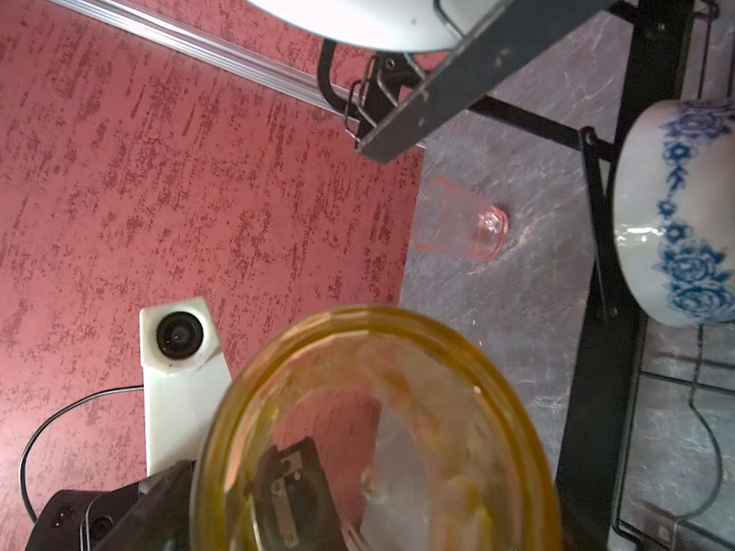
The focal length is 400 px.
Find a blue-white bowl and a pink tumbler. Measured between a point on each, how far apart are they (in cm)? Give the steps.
Blue-white bowl: pixel (686, 210), depth ≈ 17.6 cm
Pink tumbler: pixel (461, 224), depth ≈ 44.8 cm
Difference across the image ≈ 2.5 cm
Depth difference = 44.8 - 17.6 = 27.2 cm
Total distance = sqrt(difference across the image^2 + depth difference^2) = sqrt(2.5^2 + 27.2^2) = 27.3 cm
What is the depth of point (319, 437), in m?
0.07
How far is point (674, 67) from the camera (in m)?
0.28
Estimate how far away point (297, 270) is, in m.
0.73
